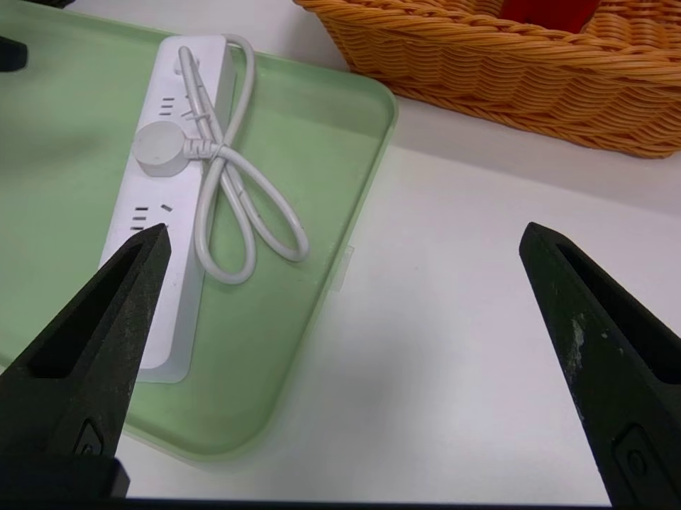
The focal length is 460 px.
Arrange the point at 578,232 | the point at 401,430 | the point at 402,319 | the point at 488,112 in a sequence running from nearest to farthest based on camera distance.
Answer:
the point at 401,430 < the point at 402,319 < the point at 578,232 < the point at 488,112

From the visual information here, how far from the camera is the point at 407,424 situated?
23.0 centimetres

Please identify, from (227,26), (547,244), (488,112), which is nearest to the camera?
(547,244)

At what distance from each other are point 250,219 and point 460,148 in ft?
0.491

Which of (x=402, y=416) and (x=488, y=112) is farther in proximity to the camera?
(x=488, y=112)

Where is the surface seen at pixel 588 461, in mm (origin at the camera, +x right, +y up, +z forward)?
(116, -97, 224)

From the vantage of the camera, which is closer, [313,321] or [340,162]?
[313,321]

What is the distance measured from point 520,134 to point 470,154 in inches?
1.55

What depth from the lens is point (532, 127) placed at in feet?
1.040

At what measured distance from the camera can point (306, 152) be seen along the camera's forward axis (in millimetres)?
311

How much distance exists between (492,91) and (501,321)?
0.145 meters

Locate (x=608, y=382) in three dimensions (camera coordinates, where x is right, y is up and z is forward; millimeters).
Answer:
(47, -22, 84)

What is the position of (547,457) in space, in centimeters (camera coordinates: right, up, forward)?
(9.7, -9.6, 22.4)

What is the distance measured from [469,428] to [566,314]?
0.150m

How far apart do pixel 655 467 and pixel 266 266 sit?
21.8 cm

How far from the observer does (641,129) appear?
0.930 feet

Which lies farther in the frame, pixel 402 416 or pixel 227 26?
pixel 227 26

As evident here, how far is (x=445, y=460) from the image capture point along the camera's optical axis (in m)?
0.222

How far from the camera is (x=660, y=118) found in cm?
27.2

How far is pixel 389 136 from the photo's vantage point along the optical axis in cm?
30.3

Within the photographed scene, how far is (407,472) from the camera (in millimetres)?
219

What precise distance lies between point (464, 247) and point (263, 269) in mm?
119

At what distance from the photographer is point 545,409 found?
9.25 inches
